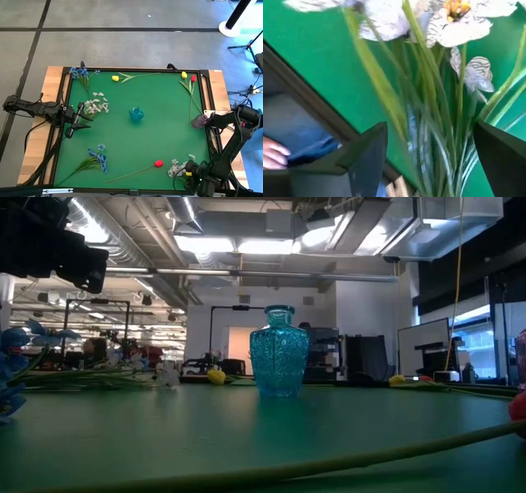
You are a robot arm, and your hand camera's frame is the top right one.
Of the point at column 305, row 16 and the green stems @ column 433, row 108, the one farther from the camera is the point at column 305, row 16.
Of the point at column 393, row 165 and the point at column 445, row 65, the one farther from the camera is the point at column 393, row 165.
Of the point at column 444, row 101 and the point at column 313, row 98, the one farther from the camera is the point at column 313, row 98.
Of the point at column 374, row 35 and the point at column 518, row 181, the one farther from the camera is the point at column 374, row 35.
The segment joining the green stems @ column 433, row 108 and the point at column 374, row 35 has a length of 53 mm.
